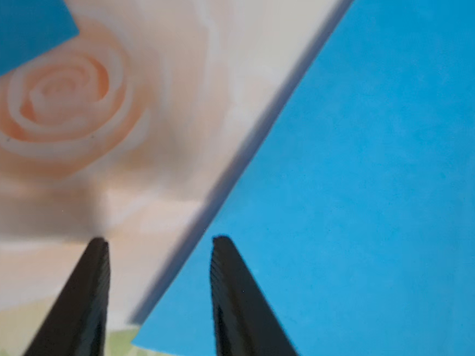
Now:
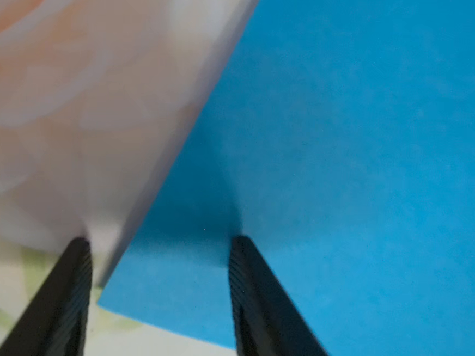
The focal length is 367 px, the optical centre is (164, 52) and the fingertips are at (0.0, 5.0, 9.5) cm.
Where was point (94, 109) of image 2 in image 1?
[151, 218]
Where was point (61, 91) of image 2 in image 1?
[126, 206]
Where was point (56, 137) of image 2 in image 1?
[120, 242]
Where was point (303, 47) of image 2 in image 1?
[303, 153]
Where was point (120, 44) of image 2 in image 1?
[177, 167]
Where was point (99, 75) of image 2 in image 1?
[158, 191]
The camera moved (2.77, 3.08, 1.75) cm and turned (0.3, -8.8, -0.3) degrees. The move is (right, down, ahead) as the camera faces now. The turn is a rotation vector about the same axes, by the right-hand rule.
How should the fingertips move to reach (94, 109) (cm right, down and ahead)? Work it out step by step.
Same point in image 1: (151, 218)
Lens distortion: small
With the camera's turn undone = (151, 218) rotated by (-0.3, 8.8, 0.3) degrees = (207, 221)
Shift in x = 207 − 94 = 113 px
Pixels from centre = 207 − 164 = 43 px
Depth = (focal length × move right − pixels from centre × move ahead) / shift = (367 × 2.77 − 43 × 1.75) / 113 = (1016.59 − 75.25) / 113 = 941.34 / 113 = 8.3 cm
Right of the camera = (x − centre x) × depth / focal length = (94 − 164) × 8.3 / 367 = -1.6 cm
Down from the camera = (y − centre y) × depth / focal length = (109 − 52) × 8.3 / 367 = 1.3 cm
From the fingertips = (right, down, depth) − fingertips = (-1.6, 1.3, 8.3) − (0.0, 5.0, 9.5) = (-1.6, -3.7, -1.2) cm
Between the fingers? no
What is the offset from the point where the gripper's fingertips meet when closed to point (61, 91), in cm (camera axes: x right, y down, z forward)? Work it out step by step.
Same point in image 1: (126, 206)
Lens distortion: small
With the camera's turn undone = (126, 206) rotated by (-0.3, 8.8, 0.3) degrees = (182, 208)
Shift in x = 182 − 61 = 121 px
Pixels from centre = 182 − 164 = 18 px
Depth = (focal length × move right − pixels from centre × move ahead) / shift = (367 × 2.77 − 18 × 1.75) / 121 = (1016.59 − 31.5) / 121 = 985.09 / 121 = 8.1 cm
Right of the camera = (x − centre x) × depth / focal length = (61 − 164) × 8.1 / 367 = -2.3 cm
Down from the camera = (y − centre y) × depth / focal length = (91 − 52) × 8.1 / 367 = 0.9 cm
From the fingertips = (right, down, depth) − fingertips = (-2.3, 0.9, 8.1) − (0.0, 5.0, 9.5) = (-2.3, -4.1, -1.4) cm
Between the fingers? no
